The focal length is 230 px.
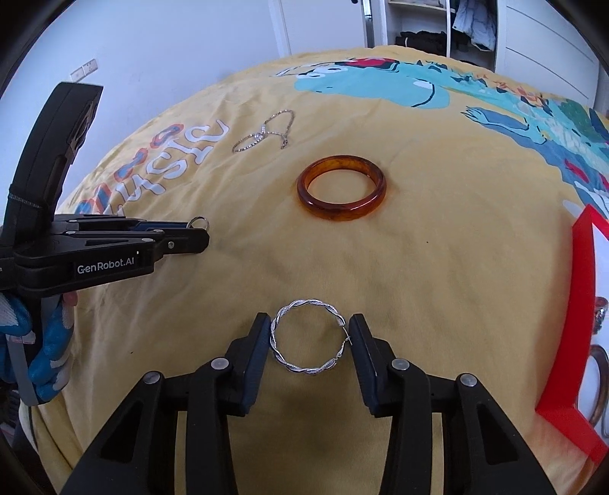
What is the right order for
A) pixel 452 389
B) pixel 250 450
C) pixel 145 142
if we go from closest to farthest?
1. pixel 452 389
2. pixel 250 450
3. pixel 145 142

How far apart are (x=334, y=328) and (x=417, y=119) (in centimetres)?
28.0

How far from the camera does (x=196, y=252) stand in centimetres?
16.7

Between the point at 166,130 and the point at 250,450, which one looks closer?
the point at 250,450

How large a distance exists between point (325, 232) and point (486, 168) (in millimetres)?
189

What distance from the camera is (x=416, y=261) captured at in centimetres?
14.0

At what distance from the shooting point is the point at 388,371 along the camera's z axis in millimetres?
75

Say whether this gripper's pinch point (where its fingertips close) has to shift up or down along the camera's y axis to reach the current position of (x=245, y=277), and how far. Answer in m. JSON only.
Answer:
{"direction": "up", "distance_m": 0.025}

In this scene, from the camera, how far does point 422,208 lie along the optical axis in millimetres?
164

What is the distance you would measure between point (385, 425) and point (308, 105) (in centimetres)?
38.4

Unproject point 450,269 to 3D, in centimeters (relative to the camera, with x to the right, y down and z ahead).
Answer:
(9.1, 0.6, 13.3)

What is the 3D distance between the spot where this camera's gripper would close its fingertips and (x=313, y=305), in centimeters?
1.2

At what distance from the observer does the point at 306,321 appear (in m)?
0.130

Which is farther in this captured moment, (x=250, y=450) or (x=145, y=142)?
(x=145, y=142)

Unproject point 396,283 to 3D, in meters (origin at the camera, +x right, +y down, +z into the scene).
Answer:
(0.052, 0.014, 0.135)

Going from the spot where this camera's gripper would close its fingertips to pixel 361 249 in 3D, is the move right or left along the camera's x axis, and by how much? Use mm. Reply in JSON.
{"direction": "right", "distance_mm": 32}

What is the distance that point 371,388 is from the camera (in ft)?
0.233

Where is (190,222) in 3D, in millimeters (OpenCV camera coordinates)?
(-107, -34, 190)

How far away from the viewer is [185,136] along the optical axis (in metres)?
0.315

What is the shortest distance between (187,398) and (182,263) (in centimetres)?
12.8

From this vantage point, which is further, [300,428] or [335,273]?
[335,273]

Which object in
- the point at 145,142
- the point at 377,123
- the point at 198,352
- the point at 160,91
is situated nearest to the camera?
the point at 198,352

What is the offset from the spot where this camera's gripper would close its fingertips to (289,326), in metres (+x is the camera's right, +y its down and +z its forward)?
(-0.013, 0.001, 0.001)

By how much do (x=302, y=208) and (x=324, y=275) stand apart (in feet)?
0.207

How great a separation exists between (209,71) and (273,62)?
82.1cm

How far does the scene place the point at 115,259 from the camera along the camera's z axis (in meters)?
0.079

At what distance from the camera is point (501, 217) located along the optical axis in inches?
5.78
